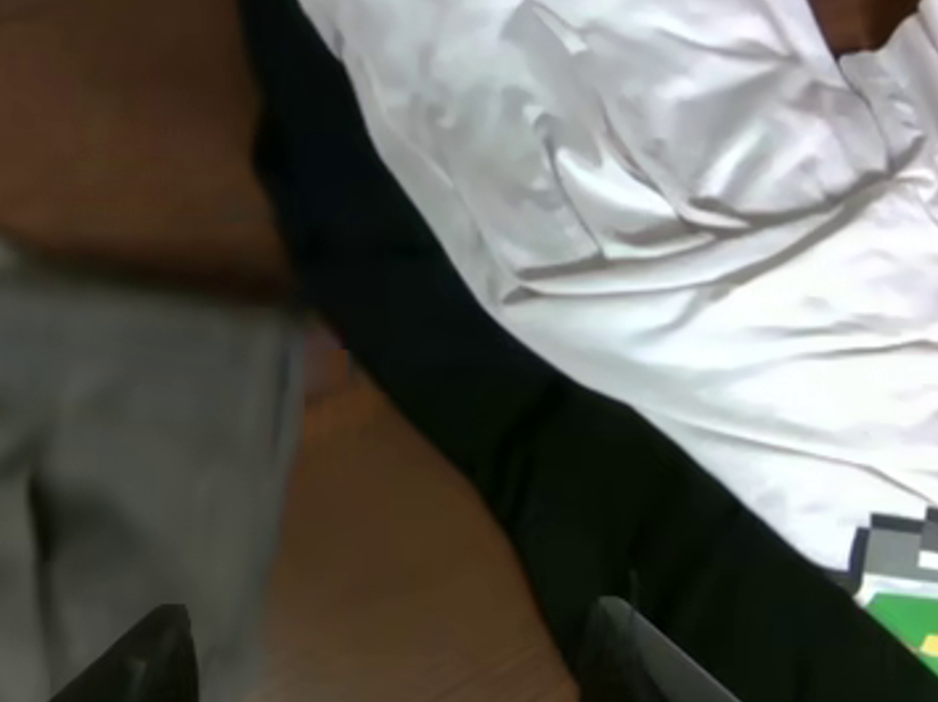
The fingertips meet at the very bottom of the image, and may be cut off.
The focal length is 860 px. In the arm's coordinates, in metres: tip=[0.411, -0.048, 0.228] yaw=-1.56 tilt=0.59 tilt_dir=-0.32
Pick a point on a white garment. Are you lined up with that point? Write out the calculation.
White garment: pixel (735, 202)
Going straight down, the gripper lands at: (253, 528)
Gap right in the image ≈ 0.185 m
Gap up in the image ≈ 0.128 m
Image right, in the arm's axes = (cos(yaw), sin(yaw)) = (cos(-1.56), sin(-1.56)) = (0.011, -1.000)
Image up, in the arm's axes = (-sin(yaw), cos(yaw)) = (1.000, 0.011)
Move = gap right * image right + gap up * image up = 0.185 * (0.011, -1.000) + 0.128 * (1.000, 0.011) = (0.130, -0.184) m
New position = tip + move = (0.411, -0.048) + (0.130, -0.184) = (0.541, -0.232) m
Distance to move = sqrt(0.130^2 + (-0.184)^2) = 0.225 m
Lined up (within 0.02 m)? 0.225 >= 0.02, so no
